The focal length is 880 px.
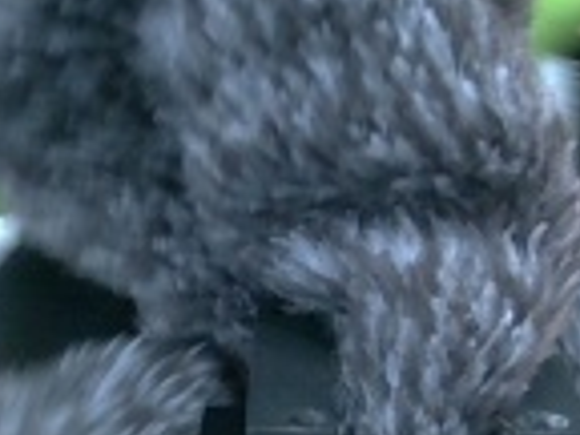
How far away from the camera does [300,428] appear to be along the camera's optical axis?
0.07 meters

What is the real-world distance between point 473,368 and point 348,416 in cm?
1.2

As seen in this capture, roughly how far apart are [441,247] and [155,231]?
31 millimetres

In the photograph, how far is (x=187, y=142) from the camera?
8.5 cm

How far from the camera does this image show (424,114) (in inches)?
3.15

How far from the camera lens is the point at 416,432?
76 millimetres

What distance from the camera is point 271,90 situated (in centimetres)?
8.2

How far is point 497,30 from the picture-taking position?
0.08 meters

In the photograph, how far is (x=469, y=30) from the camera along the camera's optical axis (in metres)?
0.08

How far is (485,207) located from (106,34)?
0.128 feet

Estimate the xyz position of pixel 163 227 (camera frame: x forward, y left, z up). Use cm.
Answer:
(9.2, 1.3, -0.1)

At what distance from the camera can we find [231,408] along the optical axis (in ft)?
0.29

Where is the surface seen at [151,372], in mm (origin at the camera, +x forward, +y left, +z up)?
(98, 16, -18)

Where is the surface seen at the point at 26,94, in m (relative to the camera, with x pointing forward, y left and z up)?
(0.087, 0.025, 0.012)

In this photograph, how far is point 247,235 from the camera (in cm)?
8.8
